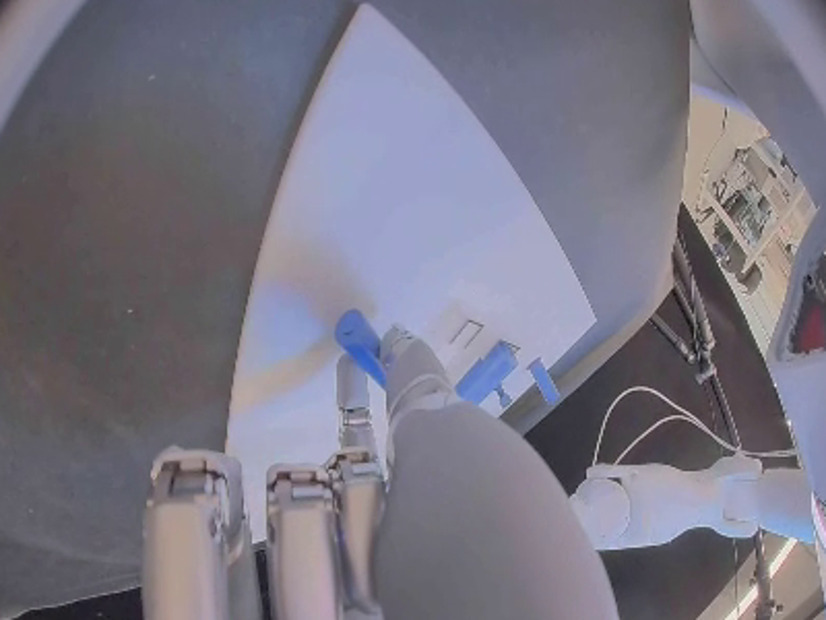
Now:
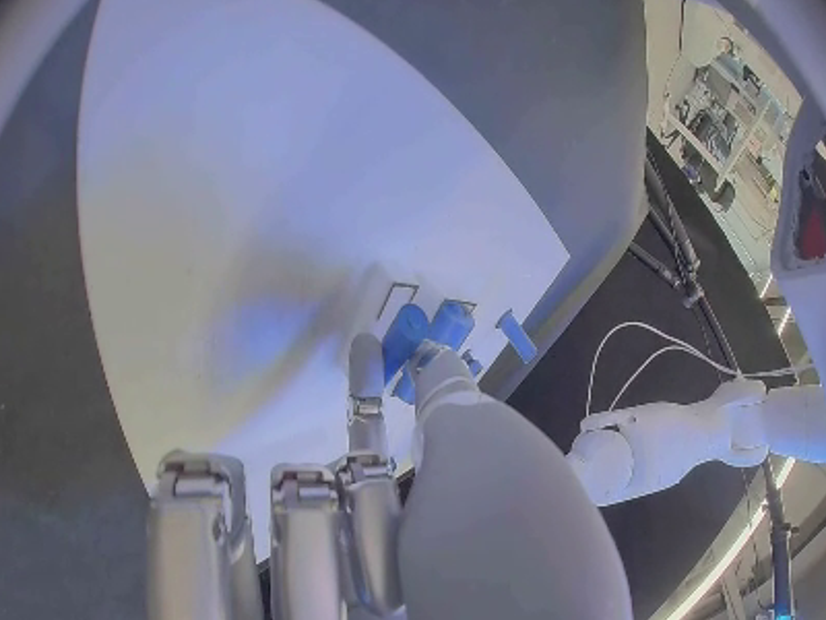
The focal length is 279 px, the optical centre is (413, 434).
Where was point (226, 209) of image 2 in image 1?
[379, 235]
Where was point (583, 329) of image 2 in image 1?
[599, 385]
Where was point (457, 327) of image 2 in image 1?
[503, 364]
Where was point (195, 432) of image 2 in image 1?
[289, 394]
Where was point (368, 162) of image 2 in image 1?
[472, 230]
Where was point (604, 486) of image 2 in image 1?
[601, 531]
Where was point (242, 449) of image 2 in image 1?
[316, 420]
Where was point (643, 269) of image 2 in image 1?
[661, 340]
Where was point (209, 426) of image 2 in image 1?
[301, 392]
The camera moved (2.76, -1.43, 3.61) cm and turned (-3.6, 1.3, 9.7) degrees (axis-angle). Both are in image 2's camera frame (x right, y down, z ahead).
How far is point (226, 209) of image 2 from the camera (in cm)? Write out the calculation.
Match in image 1: (379, 235)
Lens distortion: too large to triangulate
Estimated depth ≈ 6.0 cm
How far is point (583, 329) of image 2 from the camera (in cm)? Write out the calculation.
Match in image 1: (599, 385)
Lens distortion: too large to triangulate
Estimated depth ≈ 62.3 cm
